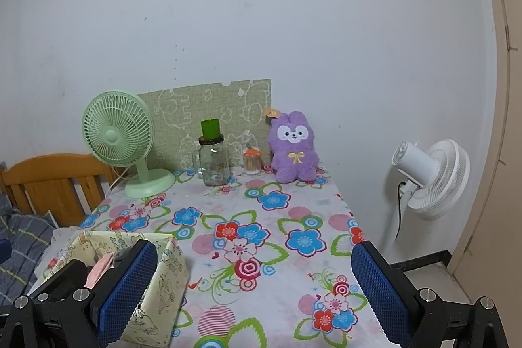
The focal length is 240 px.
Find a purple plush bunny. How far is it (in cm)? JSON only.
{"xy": [294, 148], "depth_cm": 67.8}
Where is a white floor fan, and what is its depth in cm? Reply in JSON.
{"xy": [434, 176], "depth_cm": 62.5}
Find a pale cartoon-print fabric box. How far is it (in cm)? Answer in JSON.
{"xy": [160, 293], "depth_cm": 27.3}
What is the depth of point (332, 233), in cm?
47.3
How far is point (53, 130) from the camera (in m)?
0.752
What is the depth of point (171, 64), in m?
0.688
